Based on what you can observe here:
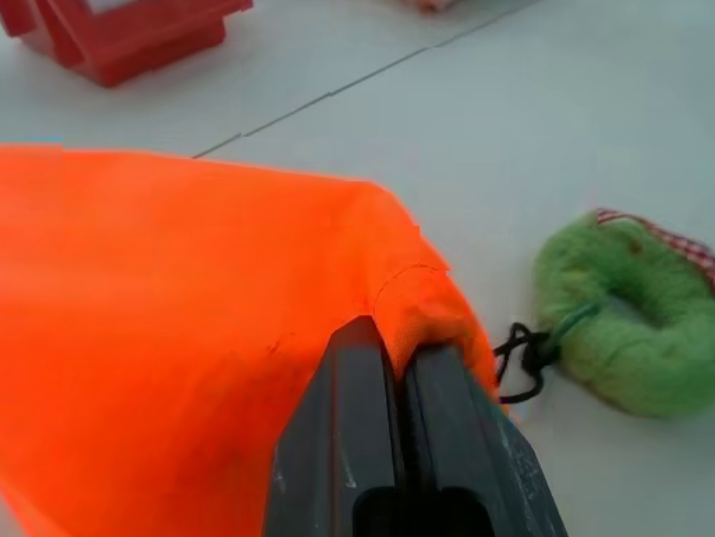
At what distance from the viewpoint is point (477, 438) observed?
0.213ft

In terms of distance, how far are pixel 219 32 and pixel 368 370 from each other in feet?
1.251

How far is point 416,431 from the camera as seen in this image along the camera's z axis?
0.067 m

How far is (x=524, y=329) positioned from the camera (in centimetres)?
18.1

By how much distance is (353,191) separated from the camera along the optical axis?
138 millimetres

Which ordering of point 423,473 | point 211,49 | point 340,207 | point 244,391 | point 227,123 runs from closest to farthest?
point 423,473 < point 244,391 < point 340,207 < point 227,123 < point 211,49

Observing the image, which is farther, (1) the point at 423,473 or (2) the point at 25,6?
(2) the point at 25,6

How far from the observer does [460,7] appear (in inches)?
16.63

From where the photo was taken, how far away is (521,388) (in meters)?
0.166

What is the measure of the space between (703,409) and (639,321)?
0.116ft

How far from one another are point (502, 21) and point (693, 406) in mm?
326

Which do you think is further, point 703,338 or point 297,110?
point 297,110

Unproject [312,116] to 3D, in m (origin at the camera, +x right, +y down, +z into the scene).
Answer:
(-0.025, -0.084, 0.307)

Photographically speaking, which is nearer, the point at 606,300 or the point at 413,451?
the point at 413,451

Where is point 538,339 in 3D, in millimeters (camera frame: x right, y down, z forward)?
(56, 22, 173)

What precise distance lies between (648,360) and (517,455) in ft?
0.350

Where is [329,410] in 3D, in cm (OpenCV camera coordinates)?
(-0.4, 1.8, 6.8)

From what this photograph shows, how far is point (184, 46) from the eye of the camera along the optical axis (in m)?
0.379

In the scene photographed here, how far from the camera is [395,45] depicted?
377 millimetres

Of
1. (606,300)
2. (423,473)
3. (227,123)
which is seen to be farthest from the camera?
(227,123)

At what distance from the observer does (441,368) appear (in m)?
0.074

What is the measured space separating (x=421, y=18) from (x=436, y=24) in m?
0.015

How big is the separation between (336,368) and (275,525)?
23mm
